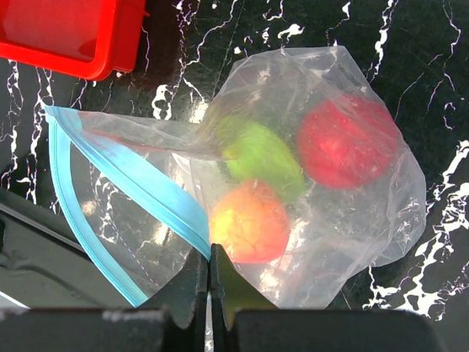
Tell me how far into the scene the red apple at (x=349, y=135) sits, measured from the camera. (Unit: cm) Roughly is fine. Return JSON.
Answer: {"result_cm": 33}
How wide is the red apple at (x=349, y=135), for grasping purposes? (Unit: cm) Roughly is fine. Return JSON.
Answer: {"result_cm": 9}
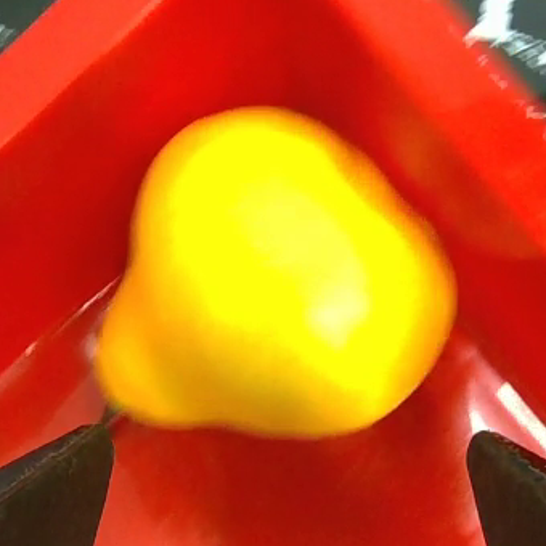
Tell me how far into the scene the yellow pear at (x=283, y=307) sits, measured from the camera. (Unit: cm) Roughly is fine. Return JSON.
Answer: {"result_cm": 12}
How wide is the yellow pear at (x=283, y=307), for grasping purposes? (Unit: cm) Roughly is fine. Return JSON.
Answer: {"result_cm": 7}
